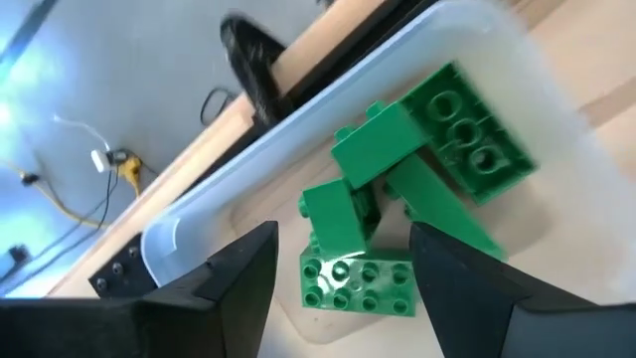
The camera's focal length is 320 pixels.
What width must the gripper clear to close on the green block at (x=372, y=147) in centimetres?
1.9 cm.
How long would the green block at (x=372, y=147) be if I held it up to a ruler in centimetres?
3.2 cm.
